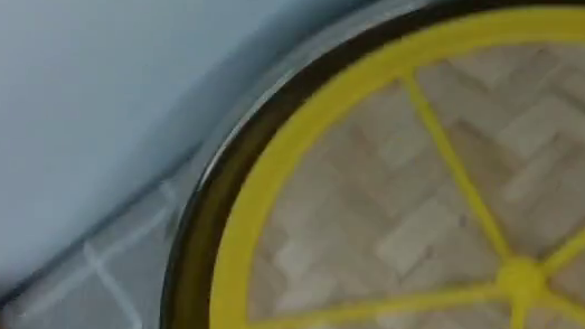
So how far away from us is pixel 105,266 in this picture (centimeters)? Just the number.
44.7
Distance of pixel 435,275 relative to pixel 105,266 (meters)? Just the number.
0.164
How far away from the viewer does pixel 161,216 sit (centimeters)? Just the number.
45.5
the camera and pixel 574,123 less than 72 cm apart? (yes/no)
yes
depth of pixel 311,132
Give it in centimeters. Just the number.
37.6
